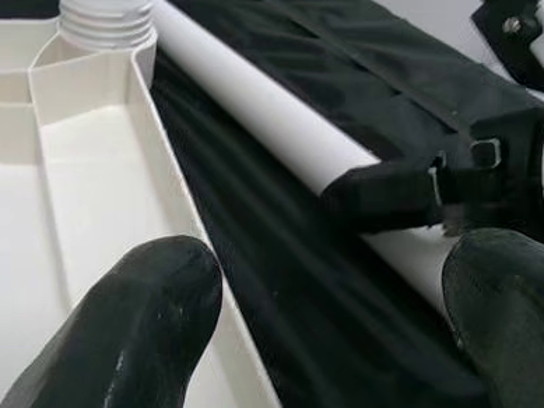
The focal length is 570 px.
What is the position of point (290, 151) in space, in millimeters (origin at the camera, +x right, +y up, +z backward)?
(10, 27, -298)

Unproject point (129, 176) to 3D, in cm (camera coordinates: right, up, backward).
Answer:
(-6.5, 1.2, -26.2)

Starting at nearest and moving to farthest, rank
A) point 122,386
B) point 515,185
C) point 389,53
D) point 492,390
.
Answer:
1. point 122,386
2. point 492,390
3. point 515,185
4. point 389,53

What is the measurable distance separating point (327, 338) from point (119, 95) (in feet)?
0.558

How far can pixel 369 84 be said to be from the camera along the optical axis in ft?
1.476

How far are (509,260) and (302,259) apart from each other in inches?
7.41

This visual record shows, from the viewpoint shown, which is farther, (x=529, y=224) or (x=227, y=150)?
(x=227, y=150)

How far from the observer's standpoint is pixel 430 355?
0.231m

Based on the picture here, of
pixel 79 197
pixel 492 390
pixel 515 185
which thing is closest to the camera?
pixel 492 390

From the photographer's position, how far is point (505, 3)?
0.190 metres

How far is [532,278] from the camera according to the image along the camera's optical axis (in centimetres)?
7.4

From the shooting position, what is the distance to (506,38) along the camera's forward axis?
194mm

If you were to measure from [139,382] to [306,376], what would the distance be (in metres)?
0.160

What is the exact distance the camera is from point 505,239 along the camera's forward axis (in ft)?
0.285

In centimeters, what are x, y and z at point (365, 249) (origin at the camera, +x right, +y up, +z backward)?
(4.6, -2.2, -27.6)

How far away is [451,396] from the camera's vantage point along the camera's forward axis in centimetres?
21.9

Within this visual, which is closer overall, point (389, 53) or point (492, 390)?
point (492, 390)

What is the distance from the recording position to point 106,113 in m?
0.300

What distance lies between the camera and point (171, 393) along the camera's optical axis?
0.245ft

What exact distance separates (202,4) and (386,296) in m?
0.347

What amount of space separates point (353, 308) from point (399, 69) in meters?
0.295

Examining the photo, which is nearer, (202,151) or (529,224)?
(529,224)

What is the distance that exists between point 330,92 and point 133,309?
37.6 centimetres
